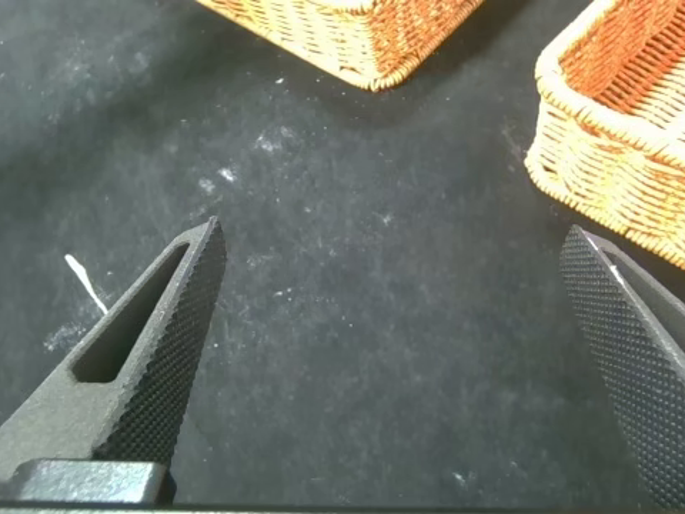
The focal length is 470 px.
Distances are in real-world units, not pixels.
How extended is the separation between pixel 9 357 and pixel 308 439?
0.678 feet

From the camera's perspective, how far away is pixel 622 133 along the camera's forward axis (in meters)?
0.180

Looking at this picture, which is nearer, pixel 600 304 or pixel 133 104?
pixel 600 304

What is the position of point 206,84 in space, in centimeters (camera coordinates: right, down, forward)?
(-10.8, -13.6, 37.1)

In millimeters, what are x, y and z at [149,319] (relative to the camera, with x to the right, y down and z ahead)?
(-39, 13, 96)

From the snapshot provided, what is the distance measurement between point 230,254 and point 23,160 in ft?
0.764

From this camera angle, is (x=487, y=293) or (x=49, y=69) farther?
(x=49, y=69)

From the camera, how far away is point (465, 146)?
27.5 centimetres

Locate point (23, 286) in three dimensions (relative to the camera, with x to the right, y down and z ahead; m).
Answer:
(-0.216, 0.020, 0.319)

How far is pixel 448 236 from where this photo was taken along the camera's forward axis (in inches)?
9.84

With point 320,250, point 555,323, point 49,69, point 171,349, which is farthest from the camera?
point 49,69

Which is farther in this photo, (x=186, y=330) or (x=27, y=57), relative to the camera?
(x=27, y=57)

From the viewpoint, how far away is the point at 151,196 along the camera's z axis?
1.072 ft

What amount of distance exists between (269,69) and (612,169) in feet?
0.848

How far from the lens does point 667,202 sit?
192 millimetres

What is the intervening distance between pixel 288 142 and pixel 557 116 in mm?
172

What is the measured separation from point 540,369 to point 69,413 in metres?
0.187

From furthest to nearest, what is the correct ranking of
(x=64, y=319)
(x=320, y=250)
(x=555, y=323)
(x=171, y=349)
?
(x=64, y=319)
(x=320, y=250)
(x=555, y=323)
(x=171, y=349)

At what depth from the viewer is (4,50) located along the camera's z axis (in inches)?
19.22

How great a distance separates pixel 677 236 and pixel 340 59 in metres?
0.229

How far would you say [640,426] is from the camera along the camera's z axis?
8.9cm

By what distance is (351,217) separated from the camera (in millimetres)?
273

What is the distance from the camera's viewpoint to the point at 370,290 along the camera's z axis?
24.7 centimetres
